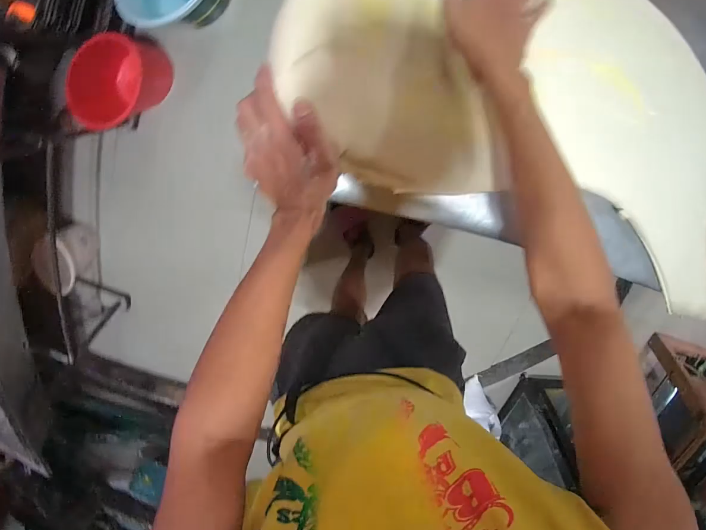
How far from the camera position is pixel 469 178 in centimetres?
37.5

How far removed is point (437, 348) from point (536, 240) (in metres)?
0.361

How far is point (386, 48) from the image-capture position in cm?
31.5

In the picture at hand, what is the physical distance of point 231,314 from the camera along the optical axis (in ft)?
0.996

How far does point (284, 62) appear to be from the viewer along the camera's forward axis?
0.300 meters

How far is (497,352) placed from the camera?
64.04 inches

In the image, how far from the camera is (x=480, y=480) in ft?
0.676

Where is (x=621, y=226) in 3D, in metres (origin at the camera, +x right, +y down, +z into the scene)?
(0.397, -0.056, 0.427)

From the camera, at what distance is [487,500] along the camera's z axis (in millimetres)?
187

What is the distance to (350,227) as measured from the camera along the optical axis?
128.3 cm

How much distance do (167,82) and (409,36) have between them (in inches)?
43.36

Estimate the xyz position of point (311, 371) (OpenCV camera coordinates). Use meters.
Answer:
(-0.076, 0.199, 0.654)

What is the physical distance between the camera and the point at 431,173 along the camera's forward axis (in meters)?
0.368

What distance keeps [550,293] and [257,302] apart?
256 mm

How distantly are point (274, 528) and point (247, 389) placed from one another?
0.378ft

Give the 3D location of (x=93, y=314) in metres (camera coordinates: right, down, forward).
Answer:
(-1.213, 0.234, 1.384)
